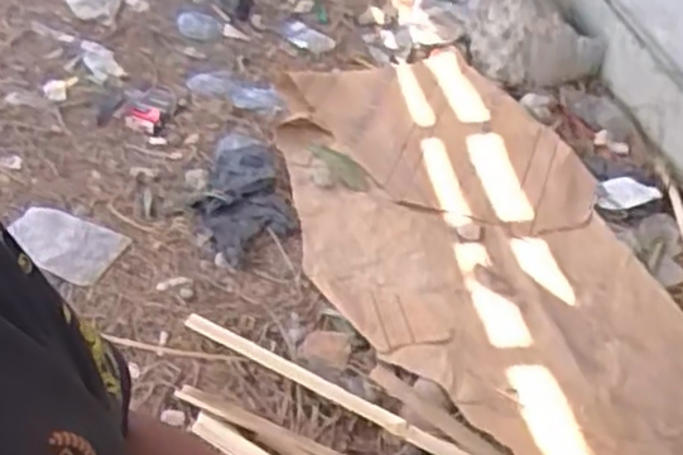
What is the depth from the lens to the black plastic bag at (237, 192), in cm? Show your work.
Edge pixels: (232, 133), (282, 236)
Actual span parallel to the image plane ≈ 18.6 cm
Apparent span = √((282 − 232)² + (236 − 133)²) = 114 px
Focal length ≈ 840 px
Depth = focal length × actual span / apparent span = 840 × 18.6 / 114 = 137.1 cm
